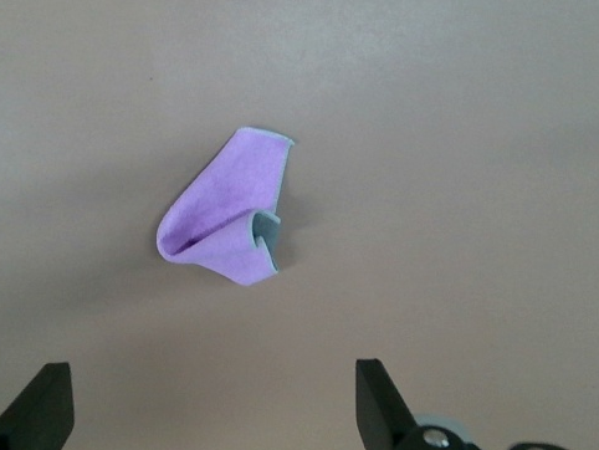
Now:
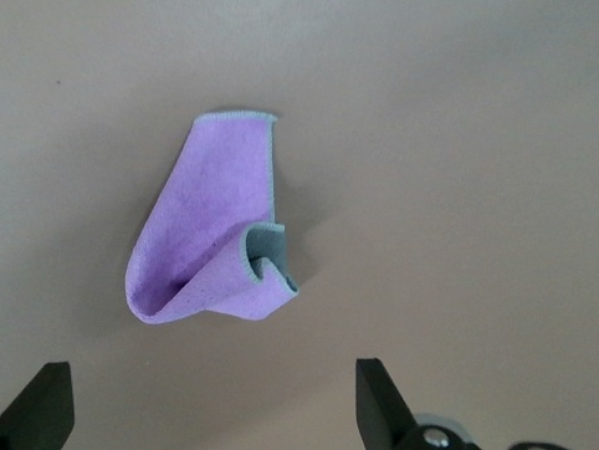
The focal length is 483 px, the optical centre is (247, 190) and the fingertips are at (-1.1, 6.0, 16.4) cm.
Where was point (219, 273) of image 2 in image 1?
[229, 235]
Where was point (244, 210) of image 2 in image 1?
[255, 201]
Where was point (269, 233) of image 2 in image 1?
[269, 220]
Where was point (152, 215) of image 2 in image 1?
[191, 186]
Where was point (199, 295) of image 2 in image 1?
[211, 247]
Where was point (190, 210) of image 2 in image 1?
[218, 190]
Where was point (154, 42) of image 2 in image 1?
[224, 69]
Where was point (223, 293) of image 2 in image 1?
[228, 249]
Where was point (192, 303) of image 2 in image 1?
[204, 252]
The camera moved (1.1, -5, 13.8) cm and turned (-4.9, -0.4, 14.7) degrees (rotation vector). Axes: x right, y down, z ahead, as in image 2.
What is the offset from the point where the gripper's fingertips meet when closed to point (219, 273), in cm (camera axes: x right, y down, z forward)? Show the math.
Same point in image 1: (229, 235)
Lens distortion: small
With the camera's turn undone = (229, 235) rotated by (4.9, 0.4, -14.7) degrees = (239, 197)
Parallax in y = 197 - 273 = -76 px
Pixels from centre = 197 - 190 = 7 px
Depth = (focal length * move down - pixels from centre * move ahead) / parallax = (483 * (-5) - 7 * 13.8) / (-76) = (-2415 - 96.6) / (-76) = -2511.6 / (-76) = 33.0 cm
Right of the camera = (x - centre x) * depth / focal length = (219 - 247) * 33.0 / 483 = -1.9 cm
Down from the camera = (y - centre y) * depth / focal length = (273 - 190) * 33.0 / 483 = 5.7 cm
From the fingertips = (right, down, depth) - fingertips = (-1.9, 5.7, 33.0) - (-1.1, 6.0, 16.4) = (-0.8, -0.3, 16.6) cm
Would closing now pinch that exact spot? no
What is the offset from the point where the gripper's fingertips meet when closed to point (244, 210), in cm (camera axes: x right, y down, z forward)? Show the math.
Same point in image 1: (255, 201)
Lens distortion: small
With the camera's turn undone = (255, 201) rotated by (4.9, 0.4, -14.7) degrees = (256, 157)
Parallax in y = 157 - 210 = -53 px
Pixels from centre = 157 - 190 = -33 px
Depth = (focal length * move down - pixels from centre * move ahead) / parallax = (483 * (-5) - (-33) * 13.8) / (-53) = (-2415 - (-455.4)) / (-53) = -1959.6 / (-53) = 37.0 cm
Right of the camera = (x - centre x) * depth / focal length = (244 - 247) * 37.0 / 483 = -0.2 cm
Down from the camera = (y - centre y) * depth / focal length = (210 - 190) * 37.0 / 483 = 1.5 cm
From the fingertips = (right, down, depth) - fingertips = (-0.2, 1.5, 37.0) - (-1.1, 6.0, 16.4) = (0.9, -4.5, 20.6) cm
Would closing now pinch that exact spot? no
